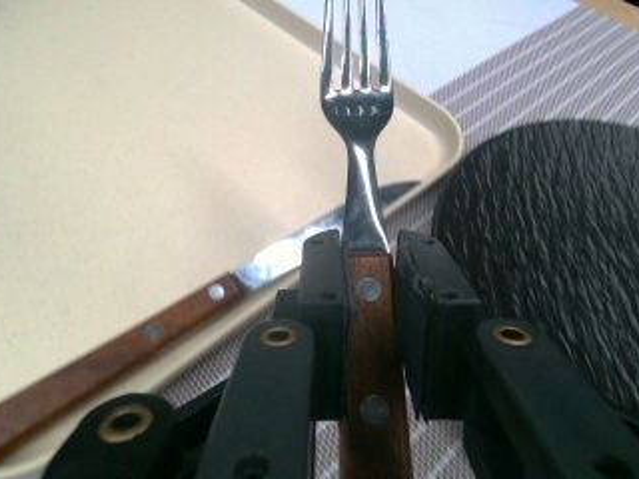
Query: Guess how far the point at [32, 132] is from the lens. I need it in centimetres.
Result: It's 23.2 cm away.
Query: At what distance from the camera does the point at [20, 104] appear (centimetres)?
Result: It's 24.5 cm away.
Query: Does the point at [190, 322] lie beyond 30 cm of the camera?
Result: no
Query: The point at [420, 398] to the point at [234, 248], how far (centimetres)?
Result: The distance is about 13.6 cm.
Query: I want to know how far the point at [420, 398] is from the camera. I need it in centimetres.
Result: Looks like 7.7 cm.
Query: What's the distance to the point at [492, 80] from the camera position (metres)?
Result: Roughly 0.293 m from the viewpoint.
